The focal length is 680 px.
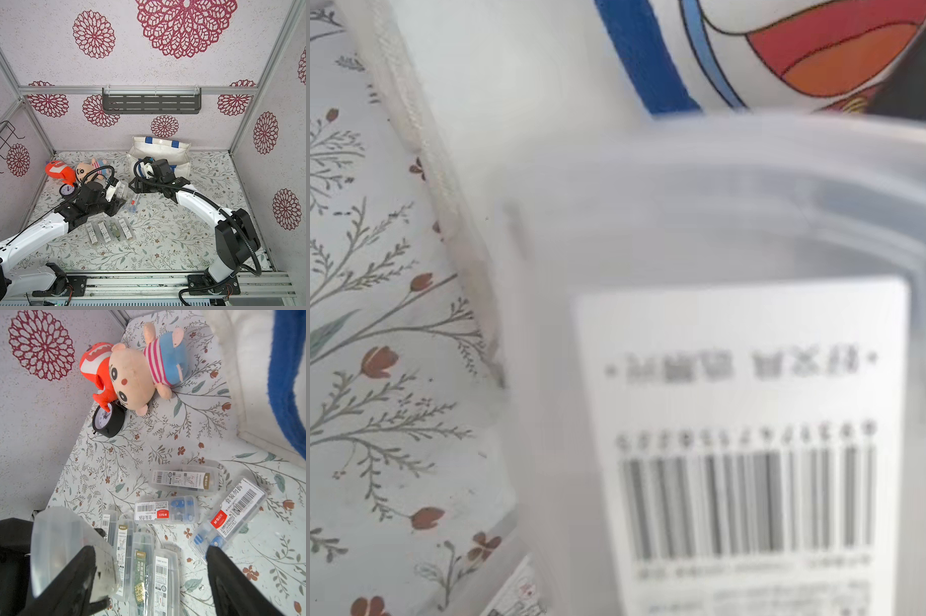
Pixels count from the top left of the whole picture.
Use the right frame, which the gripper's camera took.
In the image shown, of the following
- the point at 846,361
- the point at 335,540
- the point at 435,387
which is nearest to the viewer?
the point at 846,361

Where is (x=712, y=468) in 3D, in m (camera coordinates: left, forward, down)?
(-0.008, 0.061, 0.014)

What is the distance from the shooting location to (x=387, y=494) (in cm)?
29.5

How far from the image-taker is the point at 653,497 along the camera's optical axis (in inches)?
2.45

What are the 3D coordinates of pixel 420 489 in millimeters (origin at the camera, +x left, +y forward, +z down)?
(74, 294, 69)

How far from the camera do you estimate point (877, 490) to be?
58mm

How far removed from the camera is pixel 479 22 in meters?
0.201

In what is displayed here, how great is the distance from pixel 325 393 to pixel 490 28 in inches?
7.10

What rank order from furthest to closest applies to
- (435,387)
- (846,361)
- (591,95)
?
(435,387) > (591,95) > (846,361)

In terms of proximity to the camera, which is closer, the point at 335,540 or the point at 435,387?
the point at 335,540

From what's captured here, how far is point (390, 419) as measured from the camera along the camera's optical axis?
12.33 inches

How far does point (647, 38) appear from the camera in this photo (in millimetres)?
175

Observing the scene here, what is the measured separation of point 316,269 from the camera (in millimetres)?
361

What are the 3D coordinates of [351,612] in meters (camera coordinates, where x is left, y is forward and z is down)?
(0.092, 0.272, 0.105)

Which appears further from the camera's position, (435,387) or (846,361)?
(435,387)

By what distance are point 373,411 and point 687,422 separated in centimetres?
27.7

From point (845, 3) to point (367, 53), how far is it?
0.429ft

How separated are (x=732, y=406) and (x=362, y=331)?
11.89 inches

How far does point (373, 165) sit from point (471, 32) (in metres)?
0.204

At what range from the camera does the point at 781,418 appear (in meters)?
0.059

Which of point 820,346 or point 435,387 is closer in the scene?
point 820,346

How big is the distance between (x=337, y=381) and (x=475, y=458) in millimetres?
70

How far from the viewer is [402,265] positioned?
14.02 inches
